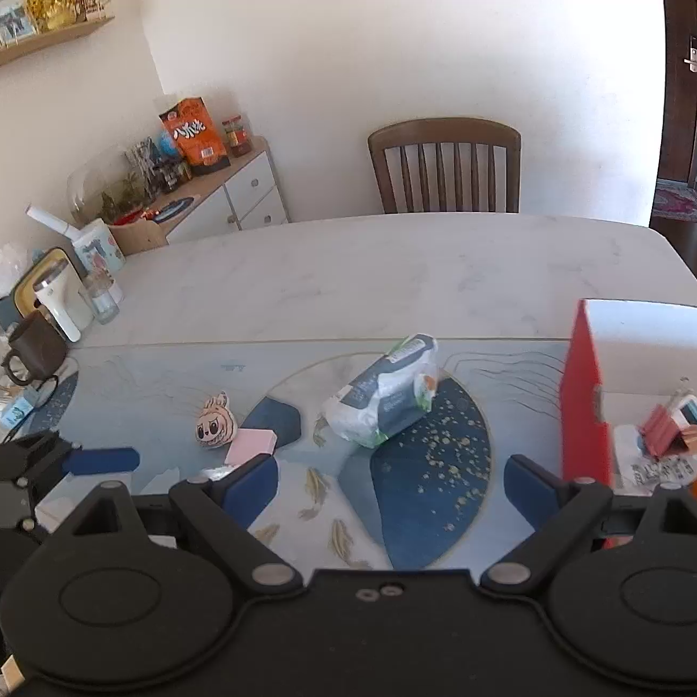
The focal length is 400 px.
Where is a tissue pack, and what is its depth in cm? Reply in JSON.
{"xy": [382, 400], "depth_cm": 31.6}
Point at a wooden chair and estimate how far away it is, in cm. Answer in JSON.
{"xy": [444, 166], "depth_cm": 111.8}
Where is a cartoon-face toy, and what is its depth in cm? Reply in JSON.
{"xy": [215, 425], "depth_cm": 35.5}
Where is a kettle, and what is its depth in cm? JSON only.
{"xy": [58, 311], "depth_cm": 51.6}
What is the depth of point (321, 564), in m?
0.28
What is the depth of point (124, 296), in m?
0.65
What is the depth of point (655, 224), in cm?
191.4
